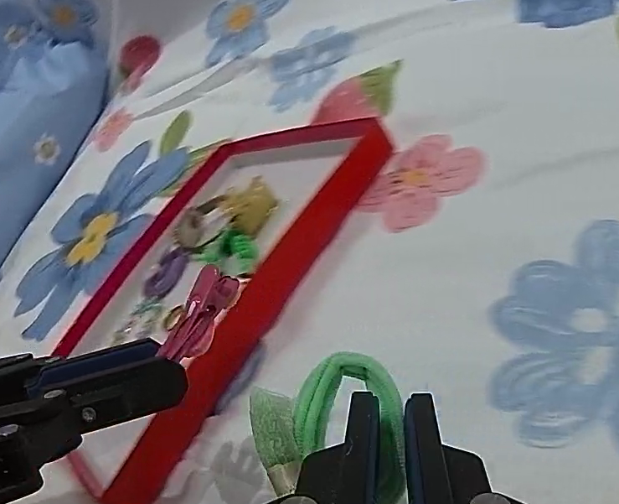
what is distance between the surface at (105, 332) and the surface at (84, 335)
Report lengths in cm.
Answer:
2.3 centimetres
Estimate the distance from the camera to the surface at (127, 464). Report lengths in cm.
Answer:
23.2 centimetres
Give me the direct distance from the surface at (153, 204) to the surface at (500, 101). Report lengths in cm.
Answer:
35.3 centimetres
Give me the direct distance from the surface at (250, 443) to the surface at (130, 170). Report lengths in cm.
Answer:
46.7 centimetres
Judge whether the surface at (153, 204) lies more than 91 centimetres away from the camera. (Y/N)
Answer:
N
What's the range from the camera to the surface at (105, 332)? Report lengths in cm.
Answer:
41.2 centimetres
